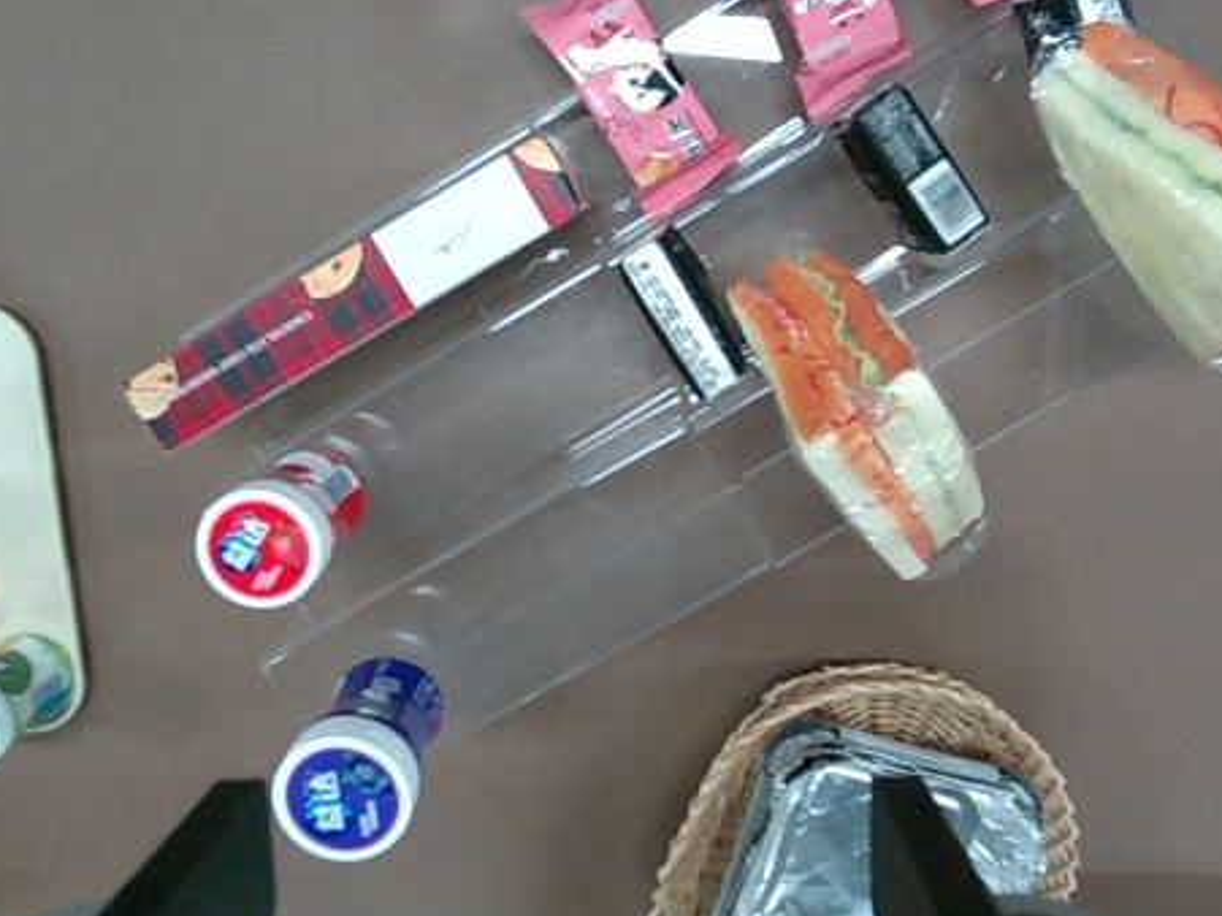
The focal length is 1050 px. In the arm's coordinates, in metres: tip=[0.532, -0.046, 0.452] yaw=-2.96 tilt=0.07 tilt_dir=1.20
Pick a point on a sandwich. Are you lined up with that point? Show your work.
Sandwich: at (871, 429)
Spot straight below the gripper: (660, 374)
Error right in the image ≈ 0.079 m
Error up in the image ≈ 0.013 m (measured parallel to the ground, though from here the point appears below the landing spot)
Image right, in the arm's axes = (cos(yaw), sin(yaw)) = (cos(-2.96), sin(-2.96)) = (-0.984, -0.181)
Image up, in the arm's axes = (-sin(yaw), cos(yaw)) = (0.181, -0.984)
Move = error right × image right + error up × image up = 0.079 × (-0.984, -0.181) + 0.013 × (0.181, -0.984) = (-0.075, -0.027) m
New position = tip + move = (0.532, -0.046) + (-0.075, -0.027) = (0.457, -0.073) m
Length of the move = √((-0.075)² + (-0.027)²) = 0.080 m
Lined up (within 0.02 m)? 0.080 ≥ 0.02, so no
